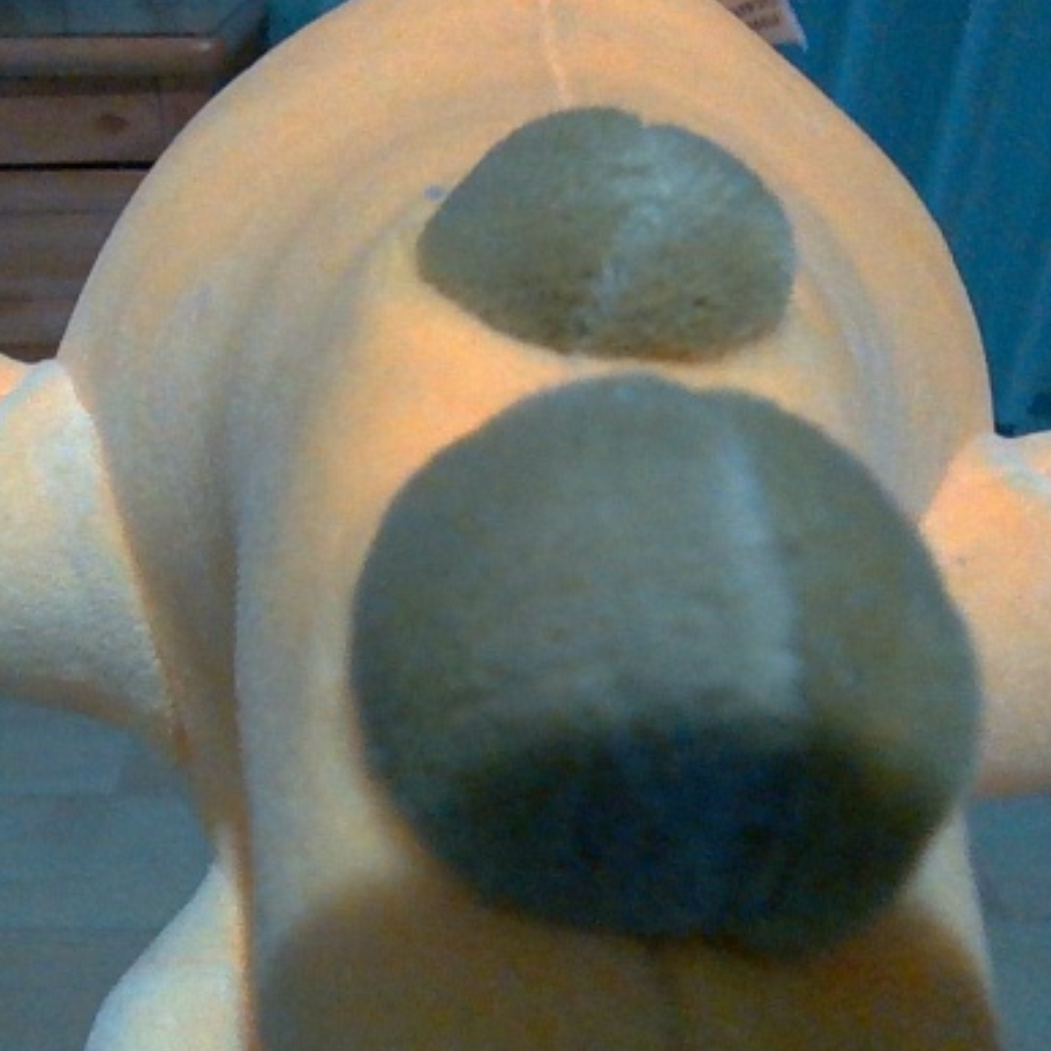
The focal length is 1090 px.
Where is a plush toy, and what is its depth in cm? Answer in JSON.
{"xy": [505, 472], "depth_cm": 5.4}
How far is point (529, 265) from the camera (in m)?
0.06
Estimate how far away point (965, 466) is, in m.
0.12
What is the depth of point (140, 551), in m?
0.11
